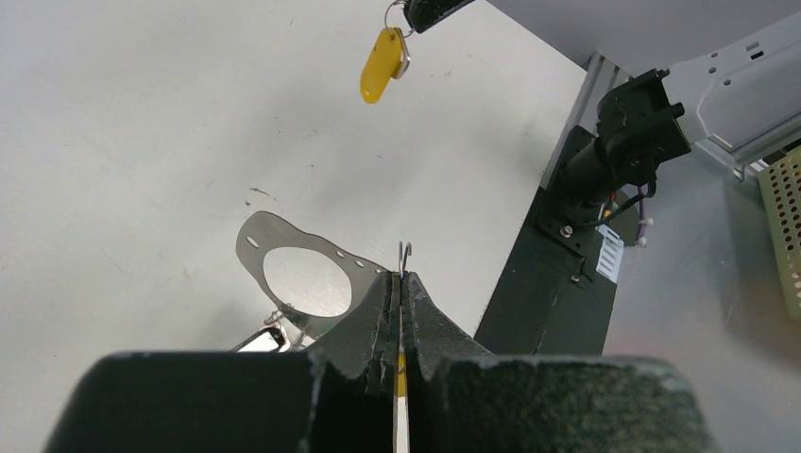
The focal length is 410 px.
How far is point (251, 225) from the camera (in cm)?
35.0
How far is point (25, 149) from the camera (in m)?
0.315
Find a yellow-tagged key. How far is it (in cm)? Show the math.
Pixel: (382, 65)
Opposite edges: (365, 101), (399, 28)
Apparent span = √((399 - 365)² + (101 - 28)²) = 81 px
Real span ≈ 4.7 cm
Distance from the camera = focal length · real span / apparent span = 410 · 4.7 / 81 = 23.8 cm
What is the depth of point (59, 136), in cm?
32.7
